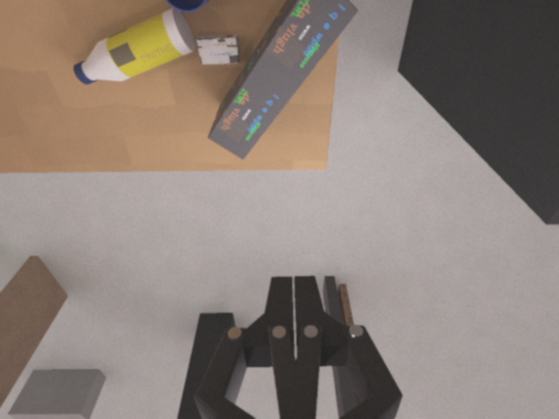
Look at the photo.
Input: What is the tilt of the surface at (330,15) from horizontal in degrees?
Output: Approximately 0 degrees
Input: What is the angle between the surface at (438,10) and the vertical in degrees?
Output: Approximately 0 degrees
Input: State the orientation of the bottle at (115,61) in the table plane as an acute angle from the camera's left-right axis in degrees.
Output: Approximately 20 degrees
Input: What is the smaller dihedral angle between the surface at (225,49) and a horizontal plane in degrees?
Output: Approximately 0 degrees
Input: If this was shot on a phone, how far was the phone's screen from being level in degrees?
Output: Approximately 40 degrees
